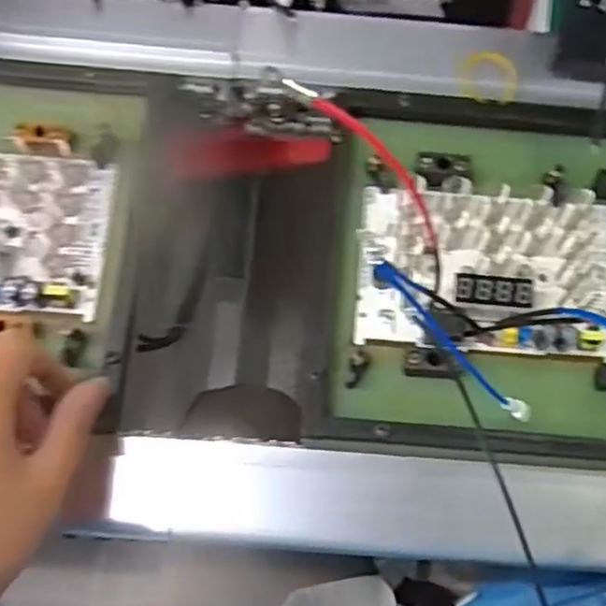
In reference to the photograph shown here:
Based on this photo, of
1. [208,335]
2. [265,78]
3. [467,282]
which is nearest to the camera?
[467,282]

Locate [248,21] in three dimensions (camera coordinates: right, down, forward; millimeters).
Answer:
(-28, -154, 416)

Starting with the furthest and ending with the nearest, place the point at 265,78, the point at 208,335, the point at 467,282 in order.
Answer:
the point at 208,335 > the point at 265,78 > the point at 467,282

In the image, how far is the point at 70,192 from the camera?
0.392m

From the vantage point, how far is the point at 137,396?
2.545 ft

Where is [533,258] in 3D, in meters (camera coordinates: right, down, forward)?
(0.125, -0.023, 0.365)

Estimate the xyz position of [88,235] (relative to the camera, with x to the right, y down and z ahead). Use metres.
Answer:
(-0.112, -0.033, 0.385)

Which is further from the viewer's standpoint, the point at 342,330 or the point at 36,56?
the point at 36,56

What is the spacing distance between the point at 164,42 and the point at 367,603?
0.410 meters

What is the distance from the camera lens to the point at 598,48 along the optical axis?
35.9cm

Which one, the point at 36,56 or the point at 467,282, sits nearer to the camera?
the point at 467,282

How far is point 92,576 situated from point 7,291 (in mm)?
805

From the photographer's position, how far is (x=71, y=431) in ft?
0.977

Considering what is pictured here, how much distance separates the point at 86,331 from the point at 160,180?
1.403ft

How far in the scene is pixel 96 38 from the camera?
42.8 cm

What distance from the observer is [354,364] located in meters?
0.343

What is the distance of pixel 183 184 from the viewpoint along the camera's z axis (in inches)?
30.60

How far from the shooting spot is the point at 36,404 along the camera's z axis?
1.079 ft

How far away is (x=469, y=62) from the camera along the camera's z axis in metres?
0.407

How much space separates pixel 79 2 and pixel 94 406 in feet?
0.797

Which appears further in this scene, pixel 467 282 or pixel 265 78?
pixel 265 78

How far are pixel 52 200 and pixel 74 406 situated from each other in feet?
0.411

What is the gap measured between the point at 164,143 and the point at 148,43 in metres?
0.341
